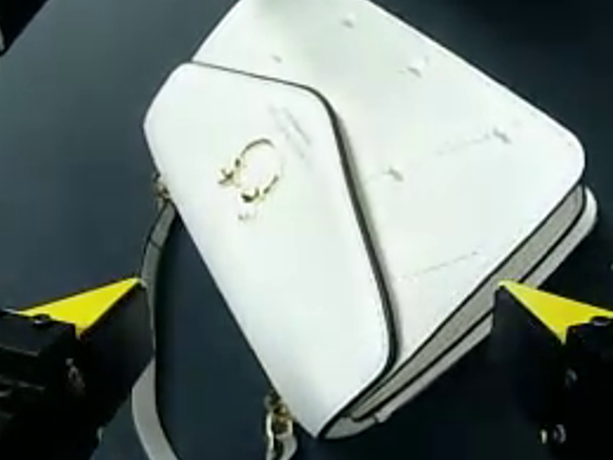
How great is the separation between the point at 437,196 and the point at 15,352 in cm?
12.5

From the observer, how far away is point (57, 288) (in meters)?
0.350

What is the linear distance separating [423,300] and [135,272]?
21.3 centimetres

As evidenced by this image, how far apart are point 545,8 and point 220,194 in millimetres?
181

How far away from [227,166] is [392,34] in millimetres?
89

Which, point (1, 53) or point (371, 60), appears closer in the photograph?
point (371, 60)

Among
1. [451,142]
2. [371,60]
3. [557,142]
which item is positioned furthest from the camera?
[371,60]

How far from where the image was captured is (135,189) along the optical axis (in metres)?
0.332

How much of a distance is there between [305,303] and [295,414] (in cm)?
4.0

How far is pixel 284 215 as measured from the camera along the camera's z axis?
0.188 m

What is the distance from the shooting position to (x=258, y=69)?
22.1cm

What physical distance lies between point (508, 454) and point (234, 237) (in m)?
0.138

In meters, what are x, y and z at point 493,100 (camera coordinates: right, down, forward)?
(0.061, -0.040, 0.151)

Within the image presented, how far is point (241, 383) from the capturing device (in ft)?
0.785

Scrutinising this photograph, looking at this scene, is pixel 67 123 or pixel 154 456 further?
pixel 67 123

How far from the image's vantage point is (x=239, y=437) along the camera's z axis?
0.755ft

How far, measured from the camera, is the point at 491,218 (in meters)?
0.141

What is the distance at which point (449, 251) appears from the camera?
5.74 inches

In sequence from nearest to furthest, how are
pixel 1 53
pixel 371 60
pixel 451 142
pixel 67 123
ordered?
1. pixel 451 142
2. pixel 371 60
3. pixel 67 123
4. pixel 1 53

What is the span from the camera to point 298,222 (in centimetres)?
18.3

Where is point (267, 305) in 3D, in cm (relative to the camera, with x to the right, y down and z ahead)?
(-1.4, 2.8, 18.3)

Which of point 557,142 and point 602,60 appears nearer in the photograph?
point 557,142

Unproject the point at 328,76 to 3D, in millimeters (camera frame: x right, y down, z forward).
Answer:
(9, -62, 194)
